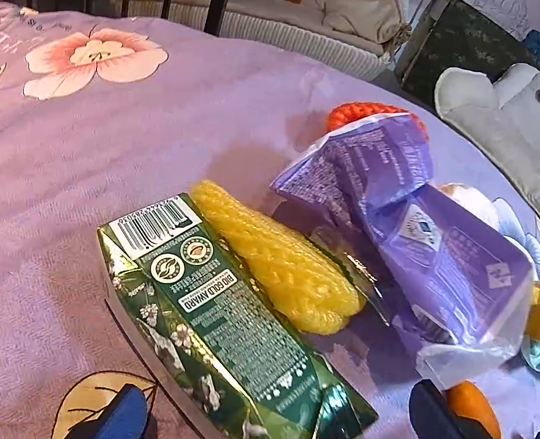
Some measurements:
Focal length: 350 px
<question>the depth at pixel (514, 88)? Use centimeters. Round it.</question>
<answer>135 centimeters.</answer>
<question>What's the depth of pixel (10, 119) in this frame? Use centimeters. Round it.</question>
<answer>21 centimeters.</answer>
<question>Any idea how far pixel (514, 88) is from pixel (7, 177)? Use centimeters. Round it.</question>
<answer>195 centimeters.</answer>
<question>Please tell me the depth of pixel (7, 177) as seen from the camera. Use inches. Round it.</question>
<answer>7 inches.</answer>
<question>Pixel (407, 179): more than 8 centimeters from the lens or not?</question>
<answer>Yep.</answer>
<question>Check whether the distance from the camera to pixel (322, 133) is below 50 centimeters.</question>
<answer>Yep.</answer>
